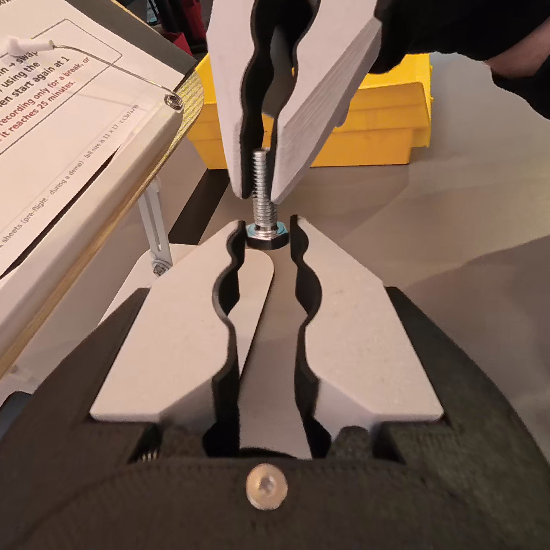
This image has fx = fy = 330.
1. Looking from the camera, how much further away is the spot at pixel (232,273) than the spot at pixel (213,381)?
3.3 cm
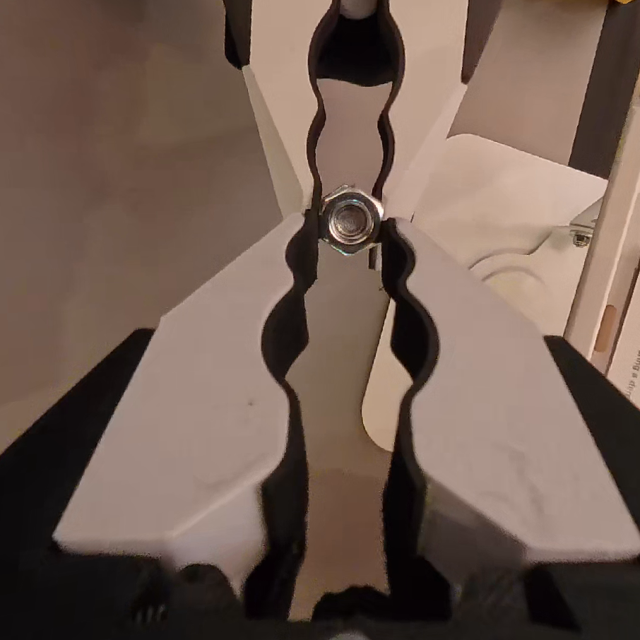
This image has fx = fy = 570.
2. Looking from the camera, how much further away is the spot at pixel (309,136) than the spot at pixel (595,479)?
10.1 cm
